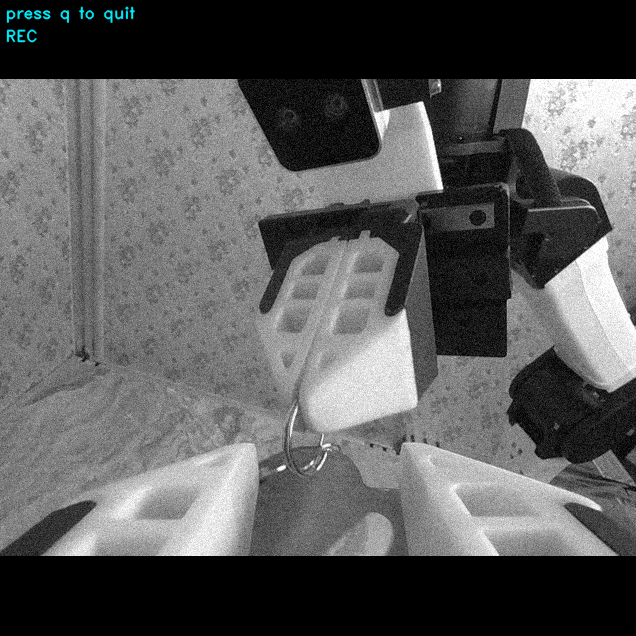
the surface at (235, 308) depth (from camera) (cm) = 78.5
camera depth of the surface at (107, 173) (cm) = 68.6
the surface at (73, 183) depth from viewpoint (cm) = 66.7
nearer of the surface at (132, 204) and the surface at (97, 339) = surface at (132, 204)
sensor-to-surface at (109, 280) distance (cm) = 78.3
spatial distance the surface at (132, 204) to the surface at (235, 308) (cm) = 26.5
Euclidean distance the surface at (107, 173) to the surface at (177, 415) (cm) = 45.8
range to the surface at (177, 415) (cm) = 74.3
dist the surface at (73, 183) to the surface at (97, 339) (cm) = 33.6
